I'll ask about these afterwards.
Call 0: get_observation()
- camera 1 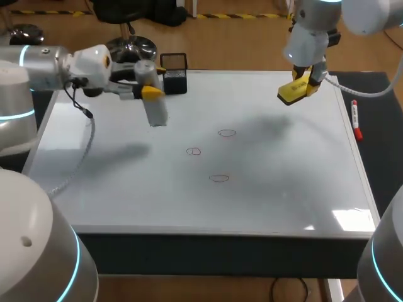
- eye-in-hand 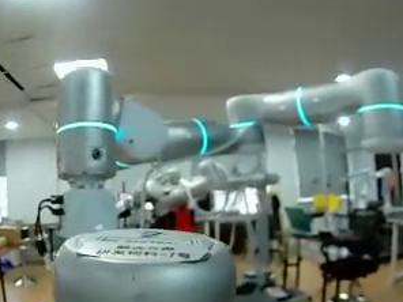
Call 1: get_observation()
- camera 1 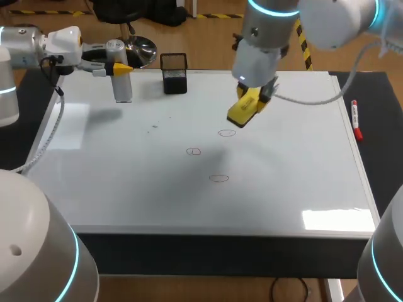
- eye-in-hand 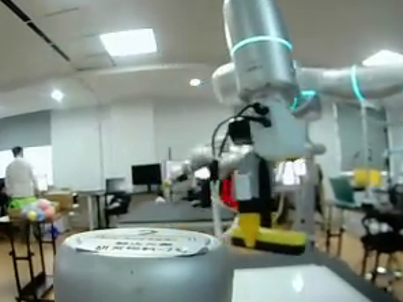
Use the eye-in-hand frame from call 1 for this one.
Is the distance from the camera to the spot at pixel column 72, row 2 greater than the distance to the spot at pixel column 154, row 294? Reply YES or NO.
YES.

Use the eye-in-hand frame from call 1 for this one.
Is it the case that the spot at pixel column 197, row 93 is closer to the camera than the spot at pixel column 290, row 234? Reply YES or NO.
NO.

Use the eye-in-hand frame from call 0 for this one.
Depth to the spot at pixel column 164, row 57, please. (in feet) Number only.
10.3

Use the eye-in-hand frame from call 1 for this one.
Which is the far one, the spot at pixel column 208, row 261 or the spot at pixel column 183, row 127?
spot at pixel column 183, row 127

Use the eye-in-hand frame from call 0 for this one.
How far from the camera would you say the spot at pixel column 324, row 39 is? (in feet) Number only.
9.2

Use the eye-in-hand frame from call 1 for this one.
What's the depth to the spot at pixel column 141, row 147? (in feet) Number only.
15.8

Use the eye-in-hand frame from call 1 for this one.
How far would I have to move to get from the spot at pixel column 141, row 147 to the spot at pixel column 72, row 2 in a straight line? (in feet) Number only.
9.7

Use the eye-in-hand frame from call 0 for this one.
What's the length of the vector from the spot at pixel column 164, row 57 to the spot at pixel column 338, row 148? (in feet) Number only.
11.8

